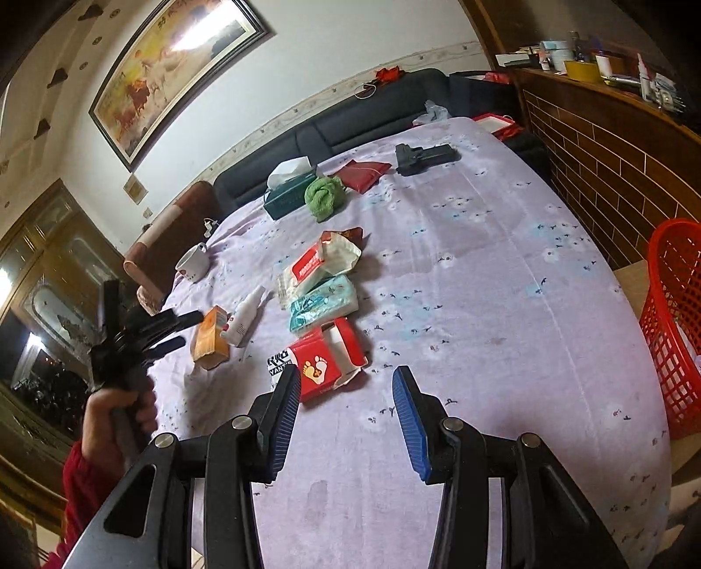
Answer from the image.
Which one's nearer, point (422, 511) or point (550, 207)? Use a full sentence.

Of point (550, 207) and point (422, 511), the one nearer the lens is point (422, 511).

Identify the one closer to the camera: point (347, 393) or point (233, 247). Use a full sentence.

From the camera's viewpoint, the closer of point (347, 393) and point (233, 247) is point (347, 393).

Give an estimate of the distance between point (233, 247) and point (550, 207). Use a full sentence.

Taking depth into account, point (233, 247) and point (550, 207) are 654 millimetres apart.

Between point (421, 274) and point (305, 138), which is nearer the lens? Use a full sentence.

Point (305, 138) and point (421, 274) differ in depth, and the closer of them is point (421, 274).

